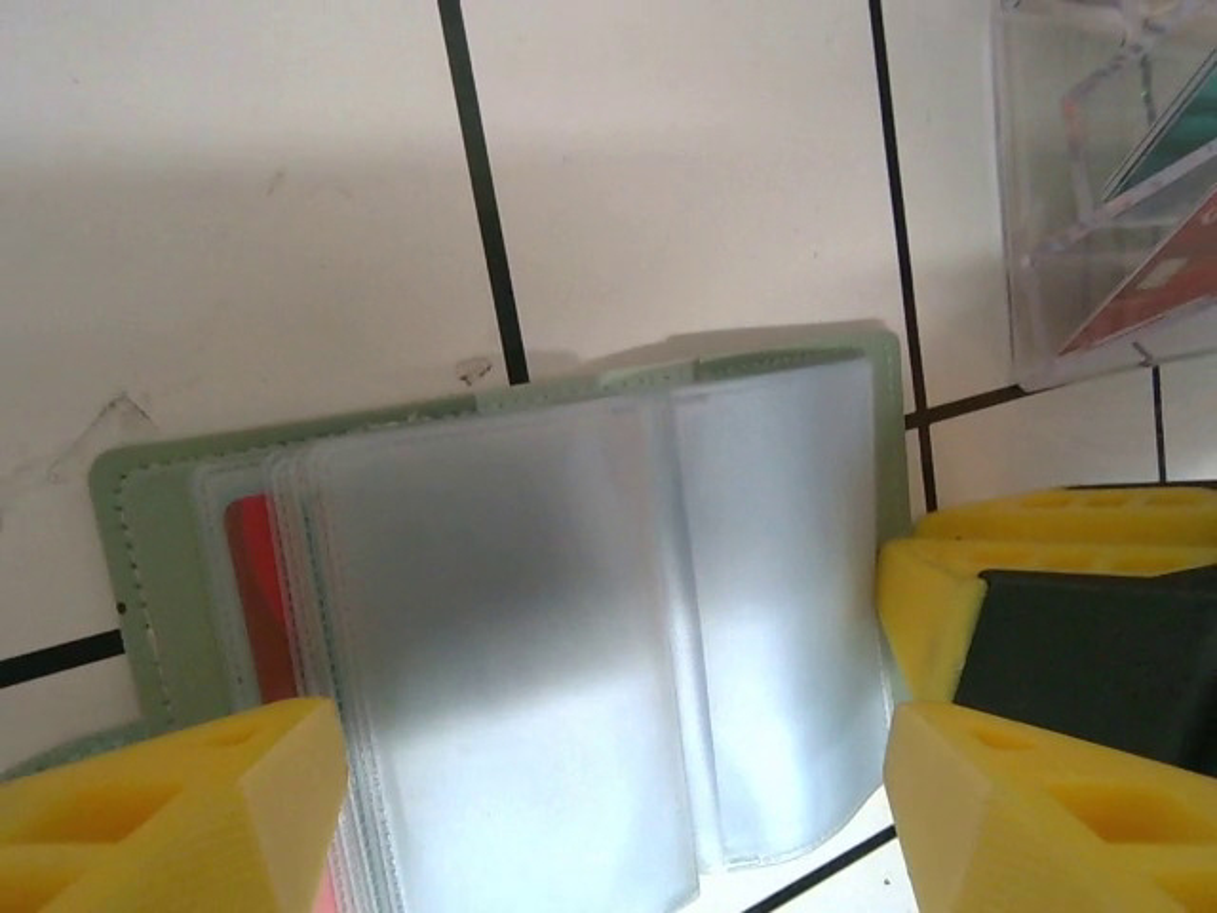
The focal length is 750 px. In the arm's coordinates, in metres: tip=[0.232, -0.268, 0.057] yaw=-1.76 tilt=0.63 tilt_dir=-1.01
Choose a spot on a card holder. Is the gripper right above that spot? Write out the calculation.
Card holder: pixel (571, 571)
Going straight down, the gripper lands at: (517, 661)
Error right in the picture: about 0.009 m
Error up in the picture: about 0.014 m
Picture right, in the arm's axes = (cos(yaw), sin(yaw)) = (cos(-1.76), sin(-1.76)) = (-0.188, -0.982)
Picture up, in the arm's axes = (-sin(yaw), cos(yaw)) = (0.982, -0.188)
Move = error right * picture right + error up * picture up = 0.009 * (-0.188, -0.982) + 0.014 * (0.982, -0.188) = (0.012, -0.011) m
Target = tip + move = (0.232, -0.268) + (0.012, -0.011) = (0.244, -0.279) m
Distance to move = sqrt(0.012^2 + (-0.011)^2) = 0.016 m
Lined up (within 0.02 m)? 0.016 < 0.02, so yes
